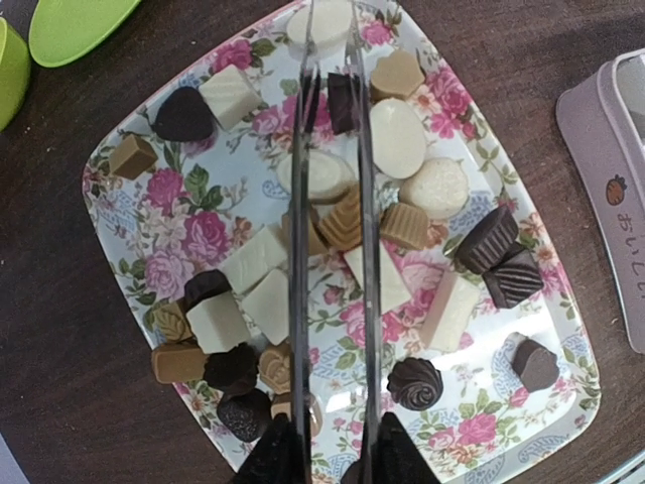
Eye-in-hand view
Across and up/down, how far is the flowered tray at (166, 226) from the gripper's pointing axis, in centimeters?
left 9.7 and up 2.6
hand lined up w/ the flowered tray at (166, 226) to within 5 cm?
No
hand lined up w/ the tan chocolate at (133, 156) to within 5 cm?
No
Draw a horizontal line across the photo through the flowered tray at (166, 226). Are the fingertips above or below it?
Below
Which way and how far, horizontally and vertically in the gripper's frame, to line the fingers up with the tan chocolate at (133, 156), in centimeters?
left 11.1 and up 6.8
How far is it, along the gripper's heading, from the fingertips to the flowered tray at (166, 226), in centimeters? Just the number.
10.6
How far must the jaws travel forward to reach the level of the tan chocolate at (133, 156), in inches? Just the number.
4.1
